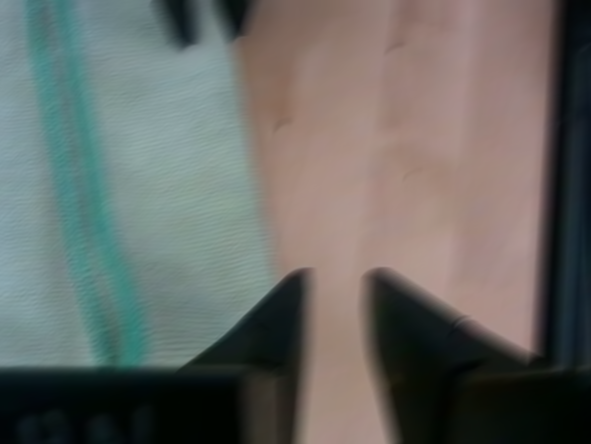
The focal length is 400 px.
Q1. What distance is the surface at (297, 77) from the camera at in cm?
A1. 19.1 centimetres, roughly.

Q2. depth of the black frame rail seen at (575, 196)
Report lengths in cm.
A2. Depth: 18.8 centimetres.

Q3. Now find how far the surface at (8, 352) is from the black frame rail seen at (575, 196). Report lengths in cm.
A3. Looks like 24.7 centimetres.

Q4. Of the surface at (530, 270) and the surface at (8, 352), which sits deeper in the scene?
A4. The surface at (530, 270) is more distant.

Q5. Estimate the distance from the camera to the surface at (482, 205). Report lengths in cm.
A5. I'd estimate 19.2 centimetres.

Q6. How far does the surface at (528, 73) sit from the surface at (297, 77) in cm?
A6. Estimated: 12.3 centimetres.

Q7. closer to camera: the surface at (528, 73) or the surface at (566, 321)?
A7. It looks like the surface at (566, 321) is nearer.

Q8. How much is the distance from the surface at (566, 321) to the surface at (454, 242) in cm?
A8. It's about 5.9 centimetres.

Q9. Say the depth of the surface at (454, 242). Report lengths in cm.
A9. Looks like 18.7 centimetres.

